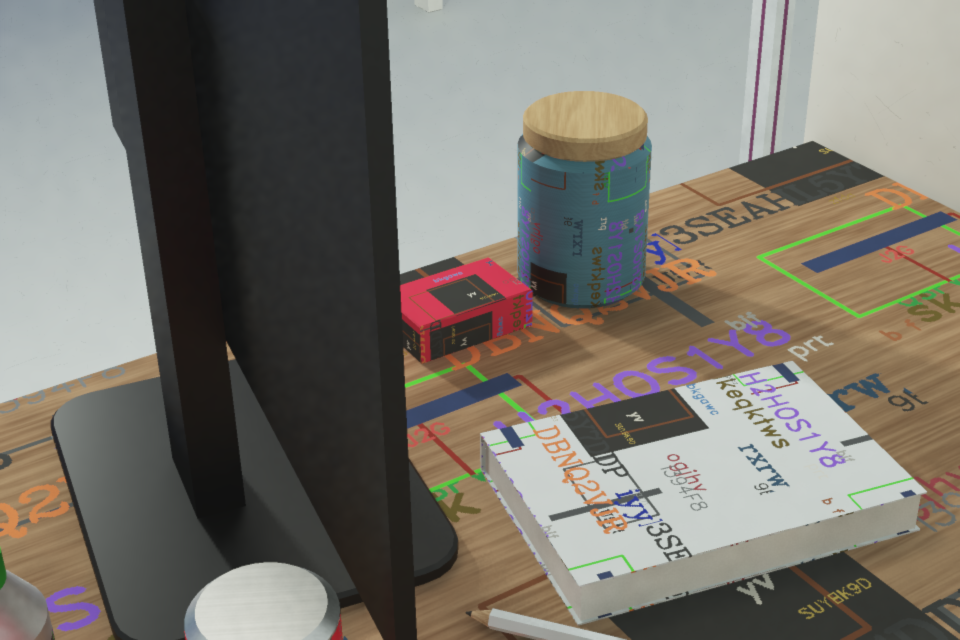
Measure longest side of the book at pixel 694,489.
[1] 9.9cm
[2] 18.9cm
2
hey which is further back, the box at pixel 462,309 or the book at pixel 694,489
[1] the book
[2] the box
2
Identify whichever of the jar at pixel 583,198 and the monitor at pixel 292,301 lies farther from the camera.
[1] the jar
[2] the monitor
1
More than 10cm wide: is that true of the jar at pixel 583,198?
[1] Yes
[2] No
2
